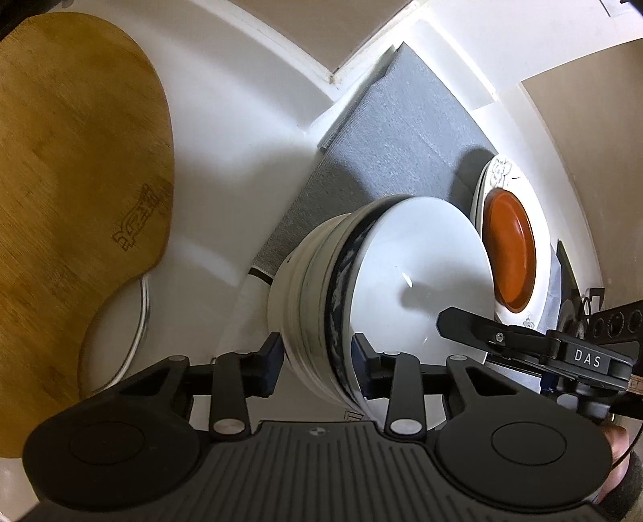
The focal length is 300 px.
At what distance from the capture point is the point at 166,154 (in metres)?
0.153

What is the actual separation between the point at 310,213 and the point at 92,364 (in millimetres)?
177

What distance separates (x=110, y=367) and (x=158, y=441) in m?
0.130

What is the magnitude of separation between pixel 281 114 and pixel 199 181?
79 mm

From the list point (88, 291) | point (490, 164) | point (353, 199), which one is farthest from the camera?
point (490, 164)

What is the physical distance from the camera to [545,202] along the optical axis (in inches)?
17.49

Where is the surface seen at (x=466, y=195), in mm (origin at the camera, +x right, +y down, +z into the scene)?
(161, -80, 296)

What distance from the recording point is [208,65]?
0.572 ft

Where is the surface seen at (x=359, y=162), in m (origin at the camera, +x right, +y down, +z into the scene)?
(0.031, -0.085, 0.229)

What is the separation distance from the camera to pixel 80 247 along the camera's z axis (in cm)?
12.8

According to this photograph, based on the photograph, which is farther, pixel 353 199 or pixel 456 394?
pixel 353 199

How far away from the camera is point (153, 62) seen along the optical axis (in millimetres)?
156

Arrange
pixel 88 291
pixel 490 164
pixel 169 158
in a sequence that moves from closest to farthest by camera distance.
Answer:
pixel 88 291, pixel 169 158, pixel 490 164

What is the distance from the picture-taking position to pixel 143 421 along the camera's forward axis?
5.6 cm

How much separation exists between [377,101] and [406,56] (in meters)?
0.086

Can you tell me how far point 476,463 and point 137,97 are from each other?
8.98 inches

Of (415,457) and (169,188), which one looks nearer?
(415,457)

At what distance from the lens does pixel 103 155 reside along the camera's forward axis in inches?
5.24

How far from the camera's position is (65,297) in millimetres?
123

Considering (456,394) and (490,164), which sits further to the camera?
(490,164)

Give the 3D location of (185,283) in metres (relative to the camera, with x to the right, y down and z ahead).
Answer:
(-0.081, 0.009, 0.169)

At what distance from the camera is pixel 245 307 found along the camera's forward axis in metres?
0.185

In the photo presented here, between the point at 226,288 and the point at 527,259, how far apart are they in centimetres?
37.8
